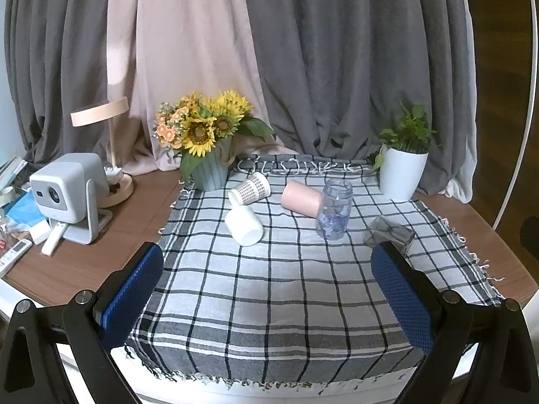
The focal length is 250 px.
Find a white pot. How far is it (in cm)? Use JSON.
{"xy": [401, 171], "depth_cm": 61.7}
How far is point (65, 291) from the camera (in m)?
0.339
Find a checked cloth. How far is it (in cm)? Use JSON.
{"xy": [294, 307], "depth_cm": 36.9}
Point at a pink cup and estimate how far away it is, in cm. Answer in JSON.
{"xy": [303, 199], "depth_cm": 58.8}
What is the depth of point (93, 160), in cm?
49.0
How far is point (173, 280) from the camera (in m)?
0.412
